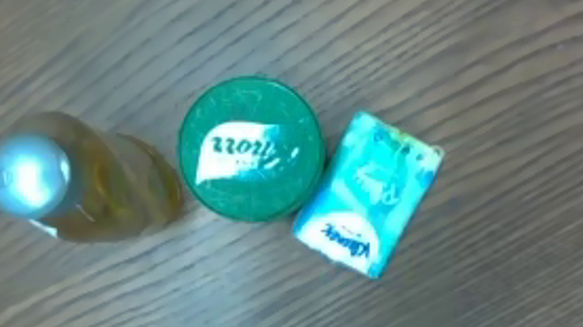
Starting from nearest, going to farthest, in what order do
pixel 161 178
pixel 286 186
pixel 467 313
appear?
pixel 286 186 < pixel 161 178 < pixel 467 313

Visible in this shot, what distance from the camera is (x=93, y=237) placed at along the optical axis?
27.6 centimetres

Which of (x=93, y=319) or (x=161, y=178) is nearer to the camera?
(x=161, y=178)

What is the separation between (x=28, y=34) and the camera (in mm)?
394

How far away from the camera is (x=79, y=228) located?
258mm

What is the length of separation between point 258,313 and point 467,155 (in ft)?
0.46

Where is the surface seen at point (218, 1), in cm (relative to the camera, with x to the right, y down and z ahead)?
(-4.3, -9.2, 39.3)

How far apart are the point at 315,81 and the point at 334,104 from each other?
0.055 feet

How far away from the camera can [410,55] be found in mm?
389

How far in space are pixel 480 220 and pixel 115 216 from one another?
8.02 inches

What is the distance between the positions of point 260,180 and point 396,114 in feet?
0.38

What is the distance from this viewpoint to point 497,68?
0.39m

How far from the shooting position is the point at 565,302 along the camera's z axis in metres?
0.38

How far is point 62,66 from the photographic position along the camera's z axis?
15.47 inches

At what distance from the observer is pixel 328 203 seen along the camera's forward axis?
356mm

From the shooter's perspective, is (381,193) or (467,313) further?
(467,313)

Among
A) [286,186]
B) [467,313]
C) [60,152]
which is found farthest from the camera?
[467,313]

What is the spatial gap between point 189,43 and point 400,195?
5.72 inches

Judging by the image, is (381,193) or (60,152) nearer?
(60,152)

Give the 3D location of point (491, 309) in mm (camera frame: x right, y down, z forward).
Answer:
(103, 78, 381)

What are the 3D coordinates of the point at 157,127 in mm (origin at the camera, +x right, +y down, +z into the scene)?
(-78, -21, 390)

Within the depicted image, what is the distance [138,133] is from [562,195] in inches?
9.08

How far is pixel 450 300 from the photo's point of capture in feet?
1.25
